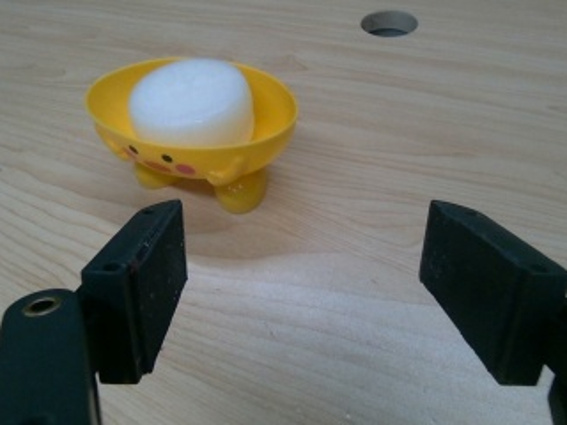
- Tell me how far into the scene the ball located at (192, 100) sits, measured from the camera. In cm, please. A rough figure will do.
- ~19cm
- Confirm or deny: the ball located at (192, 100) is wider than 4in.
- No
